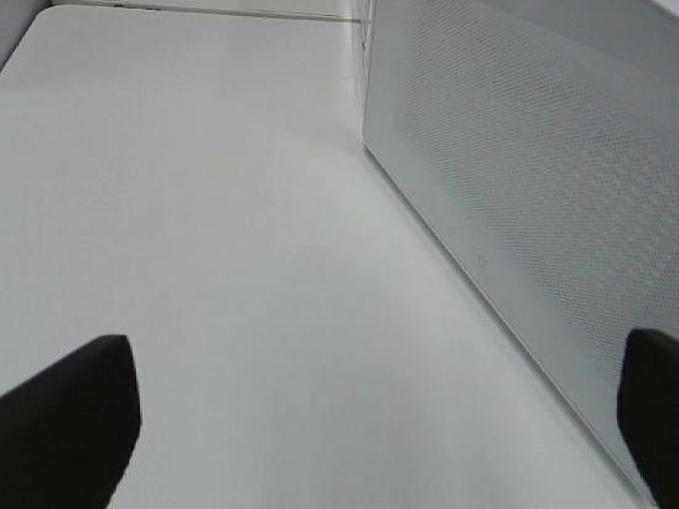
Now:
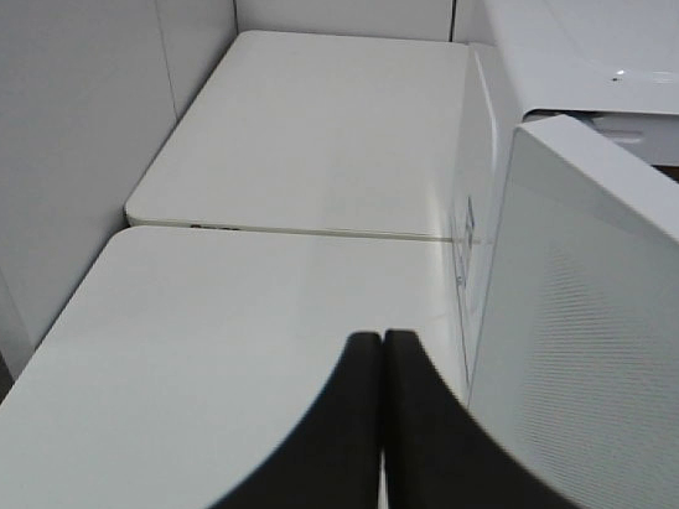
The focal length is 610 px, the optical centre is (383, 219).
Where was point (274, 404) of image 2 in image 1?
[204, 138]
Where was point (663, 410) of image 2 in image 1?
[484, 58]
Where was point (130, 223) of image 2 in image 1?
[54, 2]
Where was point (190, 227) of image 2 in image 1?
[113, 6]
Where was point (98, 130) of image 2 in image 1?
out of view
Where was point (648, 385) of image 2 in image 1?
[476, 43]
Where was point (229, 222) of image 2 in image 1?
[151, 3]
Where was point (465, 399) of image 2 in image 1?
[365, 133]
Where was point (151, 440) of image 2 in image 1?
[100, 162]
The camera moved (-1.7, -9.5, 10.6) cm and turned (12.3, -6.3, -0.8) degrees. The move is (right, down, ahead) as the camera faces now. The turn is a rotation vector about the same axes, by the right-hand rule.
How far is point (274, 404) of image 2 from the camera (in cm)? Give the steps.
Same point in image 1: (204, 138)
Lens distortion: small
Without the rotation = (204, 138) rotated by (-12.3, 6.3, 0.8) degrees = (276, 268)
Parallax in y = 268 - 404 = -136 px
Pixels from centre = 268 - 219 = 49 px
Depth = (focal length × move down - pixels from centre × move ahead) / parallax = (610 × (-9.5) - 49 × 10.6) / (-136) = (-5795 - 519.4) / (-136) = -6314.4 / (-136) = 46.4 cm
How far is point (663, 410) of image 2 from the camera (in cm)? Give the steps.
Same point in image 1: (484, 58)
Lens distortion: small
Without the rotation = (484, 58) rotated by (-12.3, 6.3, 0.8) degrees = (552, 192)
Parallax in y = 192 - 410 = -218 px
Pixels from centre = 192 - 219 = -27 px
Depth = (focal length × move down - pixels from centre × move ahead) / parallax = (610 × (-9.5) - (-27) × 10.6) / (-218) = (-5795 - (-286.2)) / (-218) = -5508.8 / (-218) = 25.3 cm
